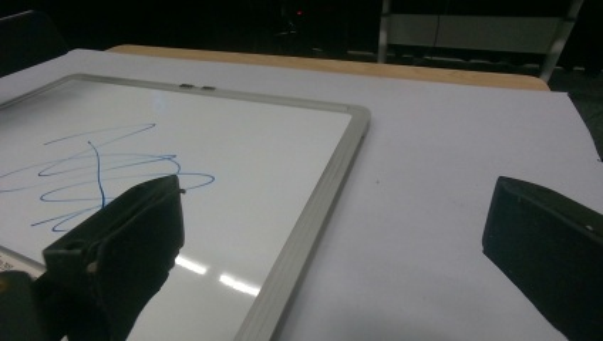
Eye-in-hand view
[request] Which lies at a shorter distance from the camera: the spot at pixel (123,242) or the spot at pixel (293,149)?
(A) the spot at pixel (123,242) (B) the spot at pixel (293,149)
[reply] A
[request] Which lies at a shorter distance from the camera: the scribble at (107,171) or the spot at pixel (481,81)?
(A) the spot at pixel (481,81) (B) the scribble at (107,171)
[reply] B
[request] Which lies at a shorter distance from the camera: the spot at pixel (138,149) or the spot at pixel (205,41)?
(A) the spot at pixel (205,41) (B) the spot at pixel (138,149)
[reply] B
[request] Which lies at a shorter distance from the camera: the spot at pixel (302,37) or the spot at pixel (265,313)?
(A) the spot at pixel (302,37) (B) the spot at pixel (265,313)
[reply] B
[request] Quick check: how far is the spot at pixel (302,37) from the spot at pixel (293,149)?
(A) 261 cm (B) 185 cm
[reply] B
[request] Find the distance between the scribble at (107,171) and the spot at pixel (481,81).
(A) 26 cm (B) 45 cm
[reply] B
